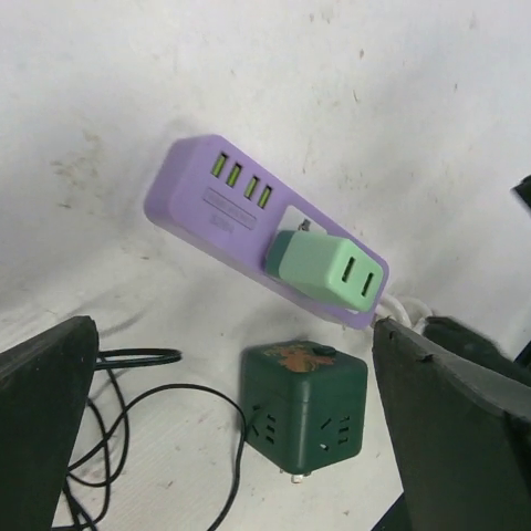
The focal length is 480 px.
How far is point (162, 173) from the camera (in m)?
0.24
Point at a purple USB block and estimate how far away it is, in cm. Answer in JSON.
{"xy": [218, 201], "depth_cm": 23.5}
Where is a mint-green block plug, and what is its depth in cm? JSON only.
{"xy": [319, 262], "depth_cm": 22.5}
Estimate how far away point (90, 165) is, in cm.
22.9
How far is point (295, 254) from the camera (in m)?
0.24
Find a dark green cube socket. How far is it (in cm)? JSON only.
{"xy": [302, 401], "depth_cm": 25.2}
